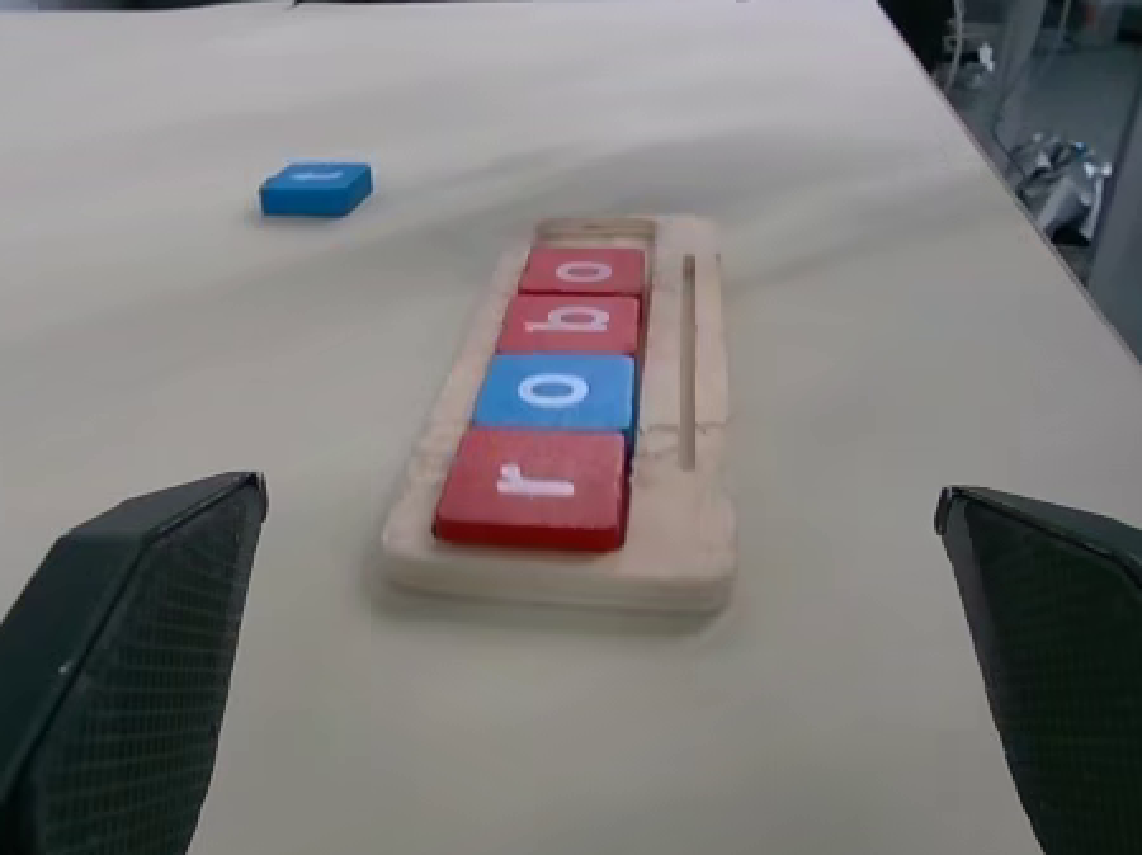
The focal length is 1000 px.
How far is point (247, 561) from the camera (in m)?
0.100
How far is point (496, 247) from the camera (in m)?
0.286
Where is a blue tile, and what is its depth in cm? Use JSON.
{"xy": [529, 389], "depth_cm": 19.2}
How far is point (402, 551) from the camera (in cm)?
15.9
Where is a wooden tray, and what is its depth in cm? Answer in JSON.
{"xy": [676, 559], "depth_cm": 15.5}
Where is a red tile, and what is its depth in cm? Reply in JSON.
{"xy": [524, 485], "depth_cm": 16.5}
